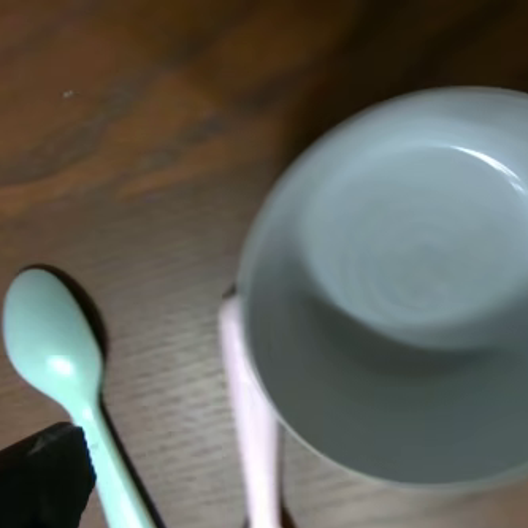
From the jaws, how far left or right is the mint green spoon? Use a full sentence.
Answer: The side offset from the fingertips to the mint green spoon works out to 9.7 cm to the left.
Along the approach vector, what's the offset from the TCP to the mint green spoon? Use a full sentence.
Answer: The forward distance from the fingertips along the tool axis to the mint green spoon is 8.7 cm.
